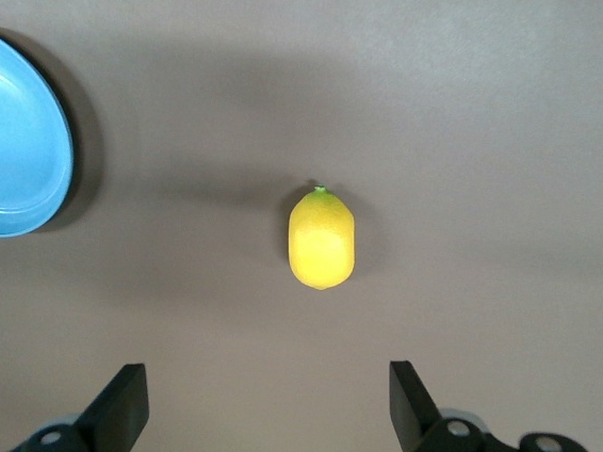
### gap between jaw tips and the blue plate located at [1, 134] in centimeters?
37.1 centimetres

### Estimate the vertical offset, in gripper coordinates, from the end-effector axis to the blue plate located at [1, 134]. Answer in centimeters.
up by 11.1 centimetres

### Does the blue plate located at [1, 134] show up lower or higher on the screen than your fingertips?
higher

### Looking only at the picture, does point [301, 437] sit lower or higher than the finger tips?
lower

